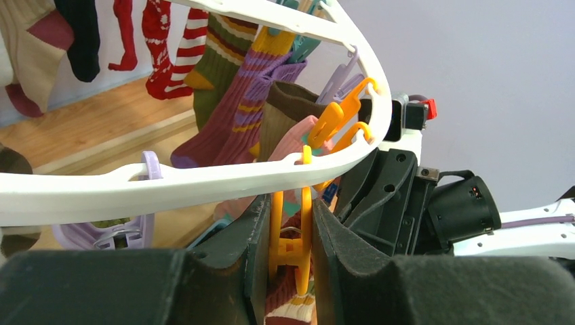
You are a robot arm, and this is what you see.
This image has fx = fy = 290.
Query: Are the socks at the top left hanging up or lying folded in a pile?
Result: They are hanging up.
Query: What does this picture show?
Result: Black robotic grippers are working at a curved white rack where colourful socks hang from plastic clips.
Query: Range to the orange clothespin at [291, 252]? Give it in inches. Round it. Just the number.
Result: 5
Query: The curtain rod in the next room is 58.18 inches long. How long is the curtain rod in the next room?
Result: 58.18 inches
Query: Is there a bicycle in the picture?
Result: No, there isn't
